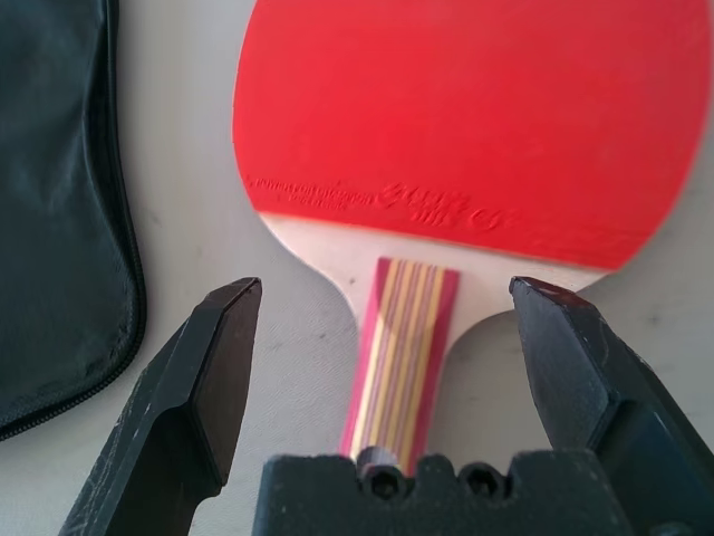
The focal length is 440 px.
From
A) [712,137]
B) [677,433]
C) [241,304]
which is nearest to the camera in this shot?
[677,433]

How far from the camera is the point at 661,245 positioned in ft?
0.454

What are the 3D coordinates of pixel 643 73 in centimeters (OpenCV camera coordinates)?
(8.9, -5.9, 13.2)

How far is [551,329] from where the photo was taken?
0.098 meters

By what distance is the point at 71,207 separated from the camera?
0.594 ft

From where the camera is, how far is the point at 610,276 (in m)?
0.139

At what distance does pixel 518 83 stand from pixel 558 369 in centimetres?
9.3

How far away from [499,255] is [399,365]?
4.5 centimetres

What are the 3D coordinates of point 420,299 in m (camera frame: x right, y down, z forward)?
(0.021, 0.010, 0.132)

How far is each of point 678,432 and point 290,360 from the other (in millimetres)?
115

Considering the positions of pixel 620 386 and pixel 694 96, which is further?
pixel 694 96

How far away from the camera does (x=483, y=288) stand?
0.132 m

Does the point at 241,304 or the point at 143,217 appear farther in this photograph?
the point at 143,217

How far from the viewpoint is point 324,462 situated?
6.2 cm

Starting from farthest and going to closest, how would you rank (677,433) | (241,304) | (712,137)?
(712,137) > (241,304) > (677,433)

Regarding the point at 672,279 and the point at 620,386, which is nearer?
the point at 620,386

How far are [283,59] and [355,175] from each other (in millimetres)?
53

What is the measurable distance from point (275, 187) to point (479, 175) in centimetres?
6.8

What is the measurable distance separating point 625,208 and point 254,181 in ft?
0.386

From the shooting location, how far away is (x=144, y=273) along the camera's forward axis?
0.174m

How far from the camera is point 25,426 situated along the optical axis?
172 millimetres

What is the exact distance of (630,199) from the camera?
0.127m

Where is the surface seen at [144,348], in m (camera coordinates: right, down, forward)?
(-0.080, 0.031, 0.168)
